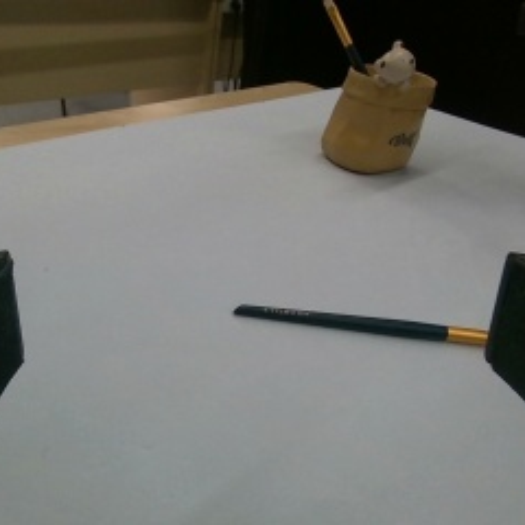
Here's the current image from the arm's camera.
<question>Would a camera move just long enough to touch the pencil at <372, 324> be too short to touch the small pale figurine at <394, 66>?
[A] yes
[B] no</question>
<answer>A</answer>
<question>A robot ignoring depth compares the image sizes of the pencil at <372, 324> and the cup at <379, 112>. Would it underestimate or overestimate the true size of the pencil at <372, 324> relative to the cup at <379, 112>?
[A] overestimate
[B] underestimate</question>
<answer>A</answer>
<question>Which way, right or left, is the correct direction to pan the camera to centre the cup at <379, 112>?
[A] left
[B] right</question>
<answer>B</answer>
